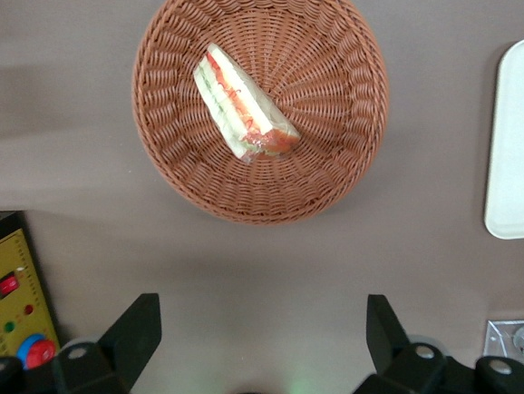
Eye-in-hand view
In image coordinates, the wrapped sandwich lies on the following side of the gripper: left.
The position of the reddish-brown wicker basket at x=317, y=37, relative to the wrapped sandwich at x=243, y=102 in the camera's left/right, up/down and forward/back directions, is 0.079 meters right, 0.090 meters up and 0.059 meters forward.
